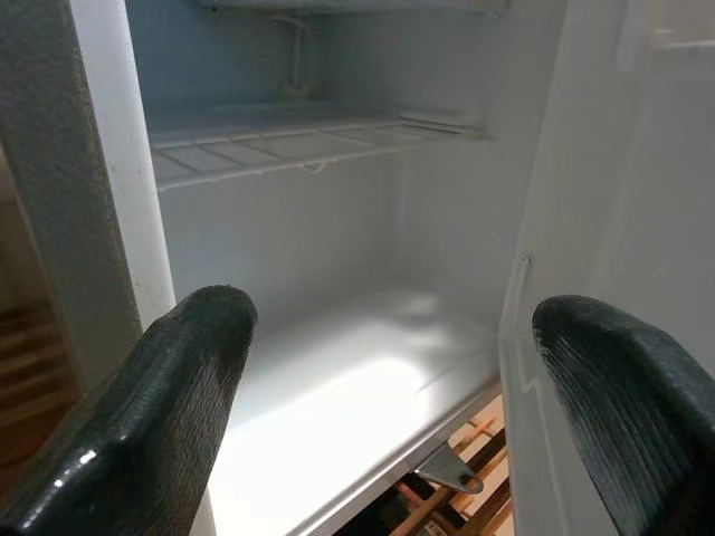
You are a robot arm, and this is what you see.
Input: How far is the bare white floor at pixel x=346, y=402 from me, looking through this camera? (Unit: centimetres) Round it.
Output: 35 centimetres.
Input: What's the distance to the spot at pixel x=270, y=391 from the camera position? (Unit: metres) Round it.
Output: 0.35 metres.
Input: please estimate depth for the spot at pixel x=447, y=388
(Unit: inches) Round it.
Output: 15 inches.
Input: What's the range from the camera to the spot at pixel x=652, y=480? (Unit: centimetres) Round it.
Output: 6 centimetres.
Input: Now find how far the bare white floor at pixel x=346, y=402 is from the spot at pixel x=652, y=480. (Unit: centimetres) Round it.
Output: 30 centimetres.
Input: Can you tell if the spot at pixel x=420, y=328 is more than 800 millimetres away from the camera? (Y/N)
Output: N.
